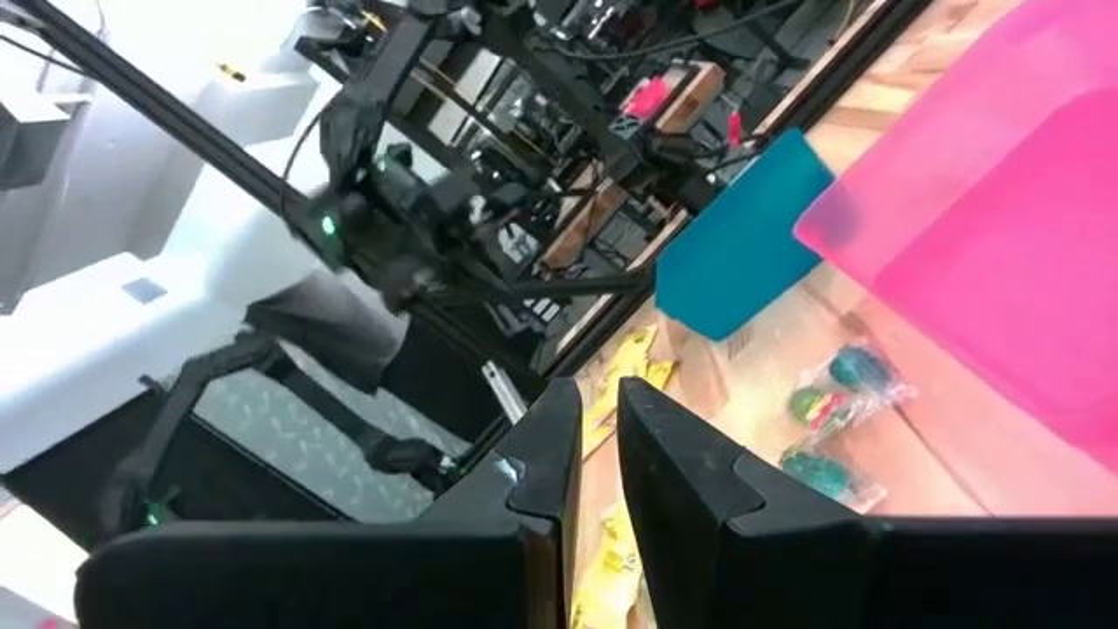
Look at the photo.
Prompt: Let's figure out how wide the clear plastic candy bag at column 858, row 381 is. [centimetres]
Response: 7.0

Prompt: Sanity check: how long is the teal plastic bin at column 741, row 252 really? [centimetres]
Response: 17.2

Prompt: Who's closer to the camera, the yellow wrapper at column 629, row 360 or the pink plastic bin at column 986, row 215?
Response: pink plastic bin

